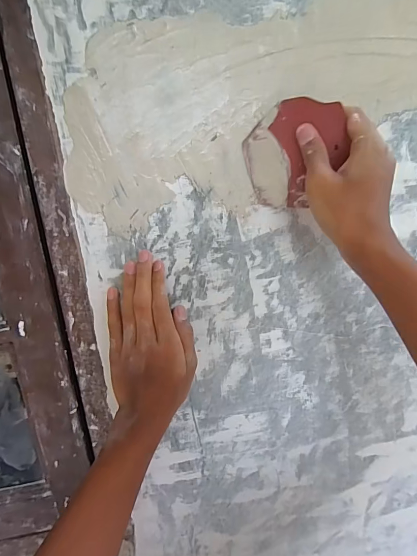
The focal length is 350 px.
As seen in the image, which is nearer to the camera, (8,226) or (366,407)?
(8,226)

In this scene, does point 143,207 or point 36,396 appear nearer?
point 143,207

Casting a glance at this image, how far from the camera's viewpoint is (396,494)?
1.575 ft

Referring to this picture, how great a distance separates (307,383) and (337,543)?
26.2 centimetres

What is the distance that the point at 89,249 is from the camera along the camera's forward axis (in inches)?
13.51

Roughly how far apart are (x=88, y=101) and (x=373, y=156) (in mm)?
248

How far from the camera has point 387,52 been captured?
0.339 meters

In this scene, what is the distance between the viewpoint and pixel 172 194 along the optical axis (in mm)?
340

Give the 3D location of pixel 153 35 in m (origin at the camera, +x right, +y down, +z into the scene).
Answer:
(-0.048, -0.213, 0.304)

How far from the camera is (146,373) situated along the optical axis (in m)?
0.342

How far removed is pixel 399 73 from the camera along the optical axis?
0.345 m

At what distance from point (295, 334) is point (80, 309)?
0.809ft

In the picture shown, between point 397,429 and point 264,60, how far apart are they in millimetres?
467

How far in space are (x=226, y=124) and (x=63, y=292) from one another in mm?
245

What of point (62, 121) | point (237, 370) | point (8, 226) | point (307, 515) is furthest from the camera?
point (307, 515)

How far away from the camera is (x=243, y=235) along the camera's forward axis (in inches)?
14.31

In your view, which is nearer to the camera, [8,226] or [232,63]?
[232,63]

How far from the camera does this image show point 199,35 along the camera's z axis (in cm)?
30.9

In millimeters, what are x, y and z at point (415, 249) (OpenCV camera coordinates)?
(237, -32, 397)

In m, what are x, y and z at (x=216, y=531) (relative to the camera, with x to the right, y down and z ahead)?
(0.010, 0.333, 0.454)

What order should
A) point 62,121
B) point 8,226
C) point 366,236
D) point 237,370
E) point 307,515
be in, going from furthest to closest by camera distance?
point 307,515 > point 237,370 > point 8,226 > point 62,121 > point 366,236

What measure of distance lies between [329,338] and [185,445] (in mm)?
213

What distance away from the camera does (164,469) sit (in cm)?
41.7
